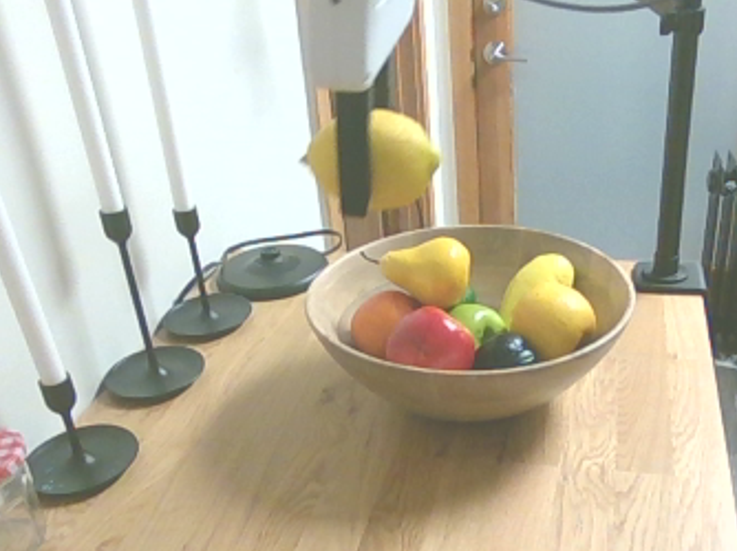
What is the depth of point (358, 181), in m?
0.578
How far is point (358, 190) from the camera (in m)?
0.582
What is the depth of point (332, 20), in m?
0.464
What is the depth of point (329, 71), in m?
0.477
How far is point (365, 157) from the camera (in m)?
0.565
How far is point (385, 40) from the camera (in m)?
0.518
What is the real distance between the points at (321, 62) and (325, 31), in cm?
1.6
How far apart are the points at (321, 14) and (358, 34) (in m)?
0.022
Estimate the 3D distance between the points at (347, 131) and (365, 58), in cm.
8.6
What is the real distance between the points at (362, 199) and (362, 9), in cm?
15.0
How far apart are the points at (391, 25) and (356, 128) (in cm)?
6.6
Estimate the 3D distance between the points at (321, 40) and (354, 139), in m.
0.095
